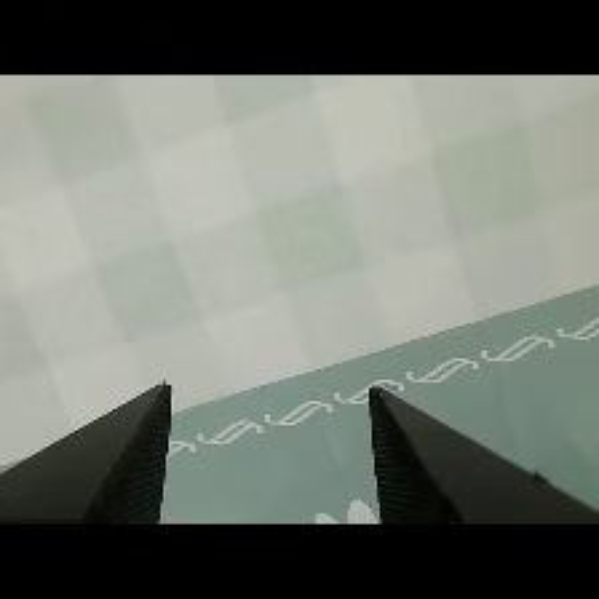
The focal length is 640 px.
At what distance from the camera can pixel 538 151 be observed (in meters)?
0.271

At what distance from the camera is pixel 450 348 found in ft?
0.967

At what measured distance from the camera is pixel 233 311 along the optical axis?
0.295 meters

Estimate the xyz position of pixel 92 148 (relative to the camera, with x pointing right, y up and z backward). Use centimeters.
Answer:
(-8.1, 7.1, -28.0)

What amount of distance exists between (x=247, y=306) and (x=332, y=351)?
0.045 m

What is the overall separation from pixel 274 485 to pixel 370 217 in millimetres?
138

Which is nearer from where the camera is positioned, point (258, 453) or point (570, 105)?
point (570, 105)

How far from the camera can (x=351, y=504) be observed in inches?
12.45

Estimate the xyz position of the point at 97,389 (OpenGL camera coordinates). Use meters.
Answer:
(-0.087, -0.038, -0.308)

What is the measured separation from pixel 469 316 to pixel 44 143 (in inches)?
8.02

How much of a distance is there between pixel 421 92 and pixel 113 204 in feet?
0.463

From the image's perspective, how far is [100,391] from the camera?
308mm

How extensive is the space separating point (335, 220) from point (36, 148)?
13.5cm

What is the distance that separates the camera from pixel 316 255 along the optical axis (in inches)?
11.29

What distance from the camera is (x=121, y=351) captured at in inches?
11.90

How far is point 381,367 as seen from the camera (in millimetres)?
298

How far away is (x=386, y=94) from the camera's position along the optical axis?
268 mm

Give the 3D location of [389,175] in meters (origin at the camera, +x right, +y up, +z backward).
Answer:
(0.047, 0.058, -0.277)

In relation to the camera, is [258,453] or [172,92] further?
[258,453]

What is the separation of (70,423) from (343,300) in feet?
0.478
